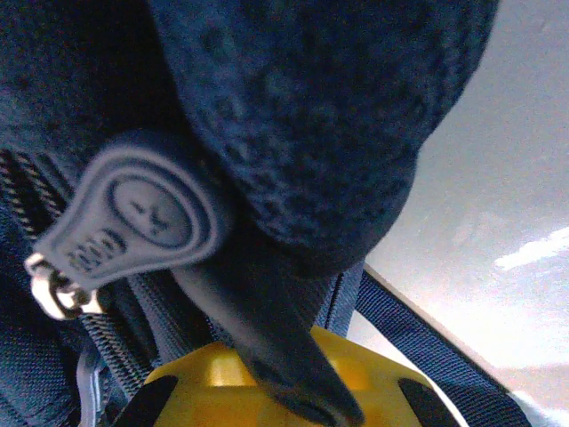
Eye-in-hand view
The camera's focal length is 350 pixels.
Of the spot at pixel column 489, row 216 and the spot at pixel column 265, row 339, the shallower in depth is the spot at pixel column 265, row 339.
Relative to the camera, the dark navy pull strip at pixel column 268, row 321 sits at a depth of 5.8 cm.
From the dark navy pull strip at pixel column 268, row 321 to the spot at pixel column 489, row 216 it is 6.8 cm.
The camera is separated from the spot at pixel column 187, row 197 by 5.0 cm.
